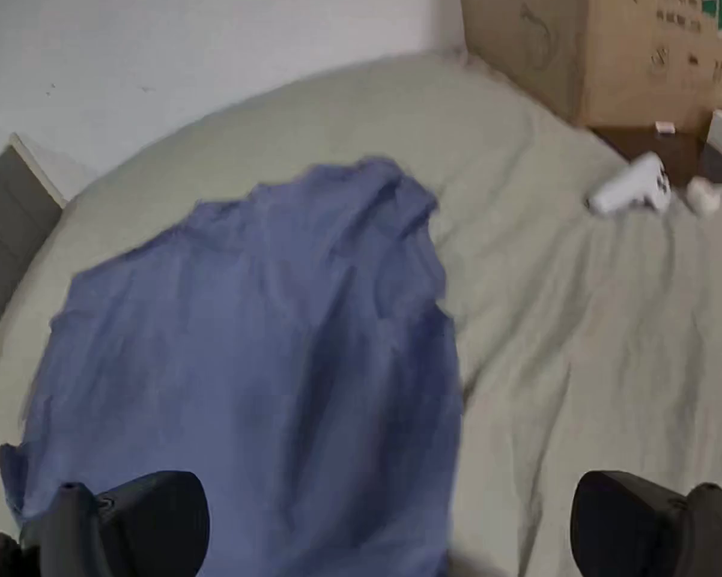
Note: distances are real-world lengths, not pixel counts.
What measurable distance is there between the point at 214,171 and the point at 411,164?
1.241ft

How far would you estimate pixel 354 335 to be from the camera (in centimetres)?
27.4

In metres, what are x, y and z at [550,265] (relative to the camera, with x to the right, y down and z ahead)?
(0.171, -0.024, 0.278)

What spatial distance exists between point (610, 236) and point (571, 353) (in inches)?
5.88

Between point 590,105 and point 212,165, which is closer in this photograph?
point 590,105

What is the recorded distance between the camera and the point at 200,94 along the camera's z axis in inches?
33.90

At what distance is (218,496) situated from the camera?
0.22 m

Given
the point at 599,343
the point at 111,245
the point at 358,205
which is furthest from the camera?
the point at 111,245

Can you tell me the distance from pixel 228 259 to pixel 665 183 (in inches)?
20.61

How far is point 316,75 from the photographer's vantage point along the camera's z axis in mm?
845

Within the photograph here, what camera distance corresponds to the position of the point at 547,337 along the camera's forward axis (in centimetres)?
23.7

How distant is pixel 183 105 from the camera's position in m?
0.88

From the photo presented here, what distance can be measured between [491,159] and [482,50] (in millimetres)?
558

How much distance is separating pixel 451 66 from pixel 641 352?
74.0 centimetres

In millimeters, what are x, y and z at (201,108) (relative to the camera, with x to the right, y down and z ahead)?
(-494, -557, 894)

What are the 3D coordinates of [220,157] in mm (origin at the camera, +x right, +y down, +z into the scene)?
(-282, -265, 619)

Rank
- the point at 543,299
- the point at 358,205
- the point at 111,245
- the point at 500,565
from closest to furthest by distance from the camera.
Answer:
the point at 500,565 → the point at 543,299 → the point at 358,205 → the point at 111,245

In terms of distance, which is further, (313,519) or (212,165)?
(212,165)

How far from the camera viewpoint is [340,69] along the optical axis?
2.745 feet

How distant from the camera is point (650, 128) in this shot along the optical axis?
0.40 m

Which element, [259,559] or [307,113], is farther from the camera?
[307,113]

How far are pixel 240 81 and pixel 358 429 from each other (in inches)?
39.87

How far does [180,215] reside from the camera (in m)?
0.51
